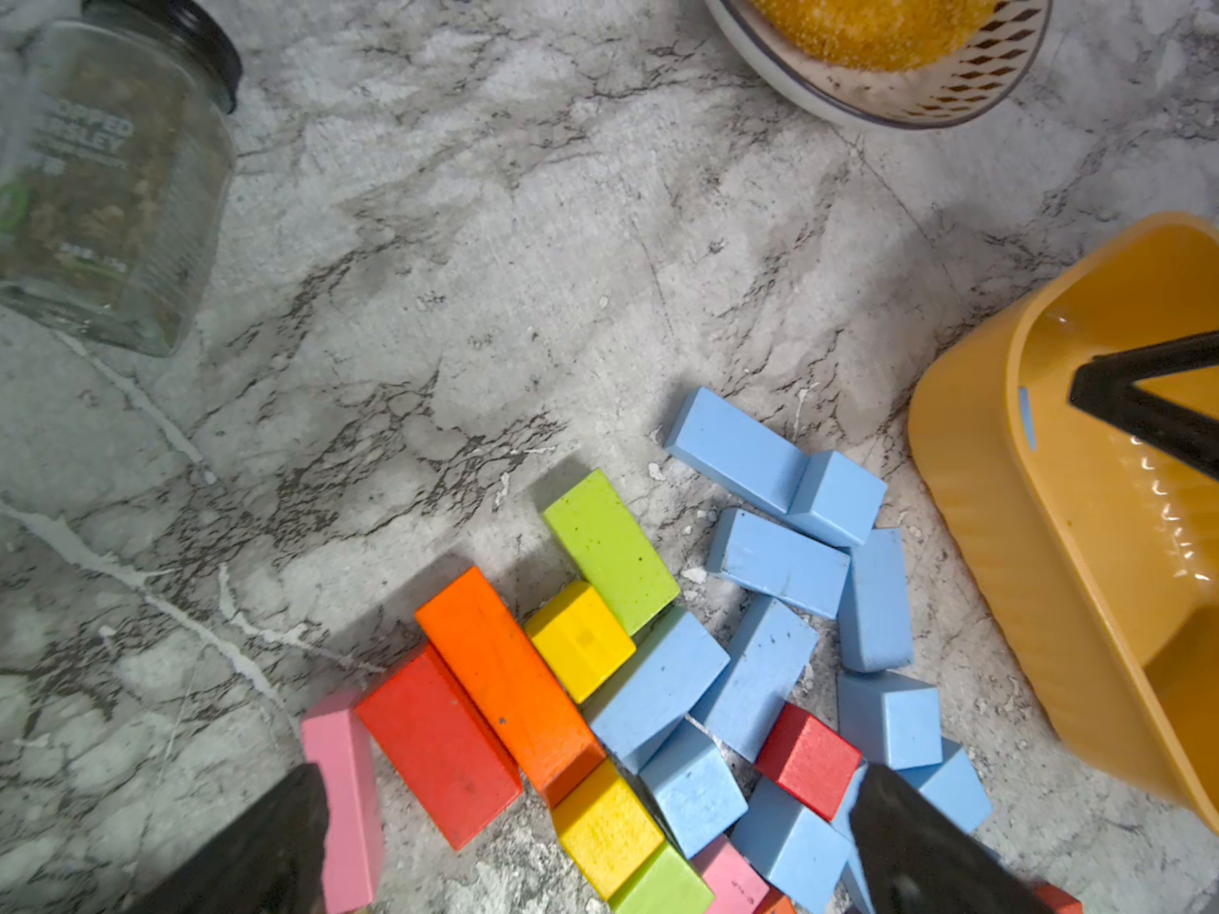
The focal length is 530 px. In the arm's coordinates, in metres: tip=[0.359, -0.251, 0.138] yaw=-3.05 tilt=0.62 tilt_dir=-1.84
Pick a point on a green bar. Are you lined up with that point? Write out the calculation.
Green bar: pixel (592, 522)
Going straight down, the gripper lands at: (508, 662)
Offset right in the image ≈ 0.033 m
Offset up in the image ≈ 0.049 m
Image right, in the arm's axes = (cos(yaw), sin(yaw)) = (cos(-3.05), sin(-3.05)) = (-0.996, -0.091)
Image up, in the arm's axes = (-sin(yaw), cos(yaw)) = (0.091, -0.996)
Move = offset right * image right + offset up * image up = 0.033 * (-0.996, -0.091) + 0.049 * (0.091, -0.996) = (-0.028, -0.052) m
Goal = tip + move = (0.359, -0.251) + (-0.028, -0.052) = (0.331, -0.303) m
Distance to move = sqrt((-0.028)^2 + (-0.052)^2) = 0.059 m
Lined up (within 0.02 m)? 0.059 >= 0.02, so no
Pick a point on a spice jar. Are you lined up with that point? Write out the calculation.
Spice jar: pixel (94, 240)
Going straight down, the gripper lands at: (508, 662)
Offset right in the image ≈ -0.125 m
Offset up in the image ≈ 0.124 m
Image right, in the arm's axes = (cos(yaw), sin(yaw)) = (cos(-3.05), sin(-3.05)) = (-0.996, -0.091)
Image up, in the arm's axes = (-sin(yaw), cos(yaw)) = (0.091, -0.996)
Move = offset right * image right + offset up * image up = -0.125 * (-0.996, -0.091) + 0.124 * (0.091, -0.996) = (0.136, -0.112) m
Goal = tip + move = (0.359, -0.251) + (0.136, -0.112) = (0.495, -0.363) m
Distance to move = sqrt(0.136^2 + (-0.112)^2) = 0.176 m
Lined up (within 0.02 m)? 0.176 >= 0.02, so no
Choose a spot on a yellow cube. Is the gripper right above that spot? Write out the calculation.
Yellow cube: pixel (582, 642)
Going straight down, the gripper lands at: (508, 662)
Offset right in the image ≈ 0.025 m
Offset up in the image ≈ 0.008 m
Image right, in the arm's axes = (cos(yaw), sin(yaw)) = (cos(-3.05), sin(-3.05)) = (-0.996, -0.091)
Image up, in the arm's axes = (-sin(yaw), cos(yaw)) = (0.091, -0.996)
Move = offset right * image right + offset up * image up = 0.025 * (-0.996, -0.091) + 0.008 * (0.091, -0.996) = (-0.024, -0.010) m
Goal = tip + move = (0.359, -0.251) + (-0.024, -0.010) = (0.335, -0.261) m
Distance to move = sqrt((-0.024)^2 + (-0.010)^2) = 0.026 m
Lined up (within 0.02 m)? 0.026 >= 0.02, so no
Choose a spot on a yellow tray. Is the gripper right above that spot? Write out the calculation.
Yellow tray: pixel (1150, 585)
Going straight down, the gripper lands at: (508, 662)
Offset right in the image ≈ 0.352 m
Offset up in the image ≈ 0.019 m
Image right, in the arm's axes = (cos(yaw), sin(yaw)) = (cos(-3.05), sin(-3.05)) = (-0.996, -0.091)
Image up, in the arm's axes = (-sin(yaw), cos(yaw)) = (0.091, -0.996)
Move = offset right * image right + offset up * image up = 0.352 * (-0.996, -0.091) + 0.019 * (0.091, -0.996) = (-0.349, -0.051) m
Goal = tip + move = (0.359, -0.251) + (-0.349, -0.051) = (0.010, -0.302) m
Distance to move = sqrt((-0.349)^2 + (-0.051)^2) = 0.353 m
Lined up (within 0.02 m)? 0.353 >= 0.02, so no
